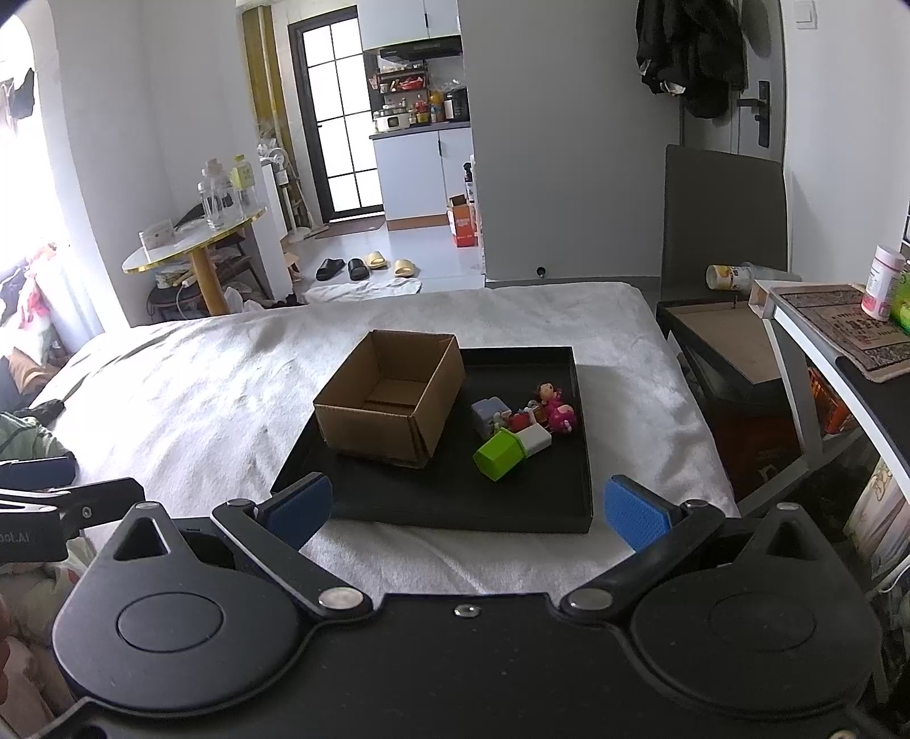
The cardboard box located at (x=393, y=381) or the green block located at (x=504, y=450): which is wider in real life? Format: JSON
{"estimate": "cardboard box"}

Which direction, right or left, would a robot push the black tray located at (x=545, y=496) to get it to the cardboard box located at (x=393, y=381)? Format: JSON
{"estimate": "left"}

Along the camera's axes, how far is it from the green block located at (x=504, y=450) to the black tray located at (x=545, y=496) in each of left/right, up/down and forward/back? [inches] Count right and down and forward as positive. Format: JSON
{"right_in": 2, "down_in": 2, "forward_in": -1}

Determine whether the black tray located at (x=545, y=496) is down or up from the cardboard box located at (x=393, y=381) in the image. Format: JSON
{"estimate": "down"}

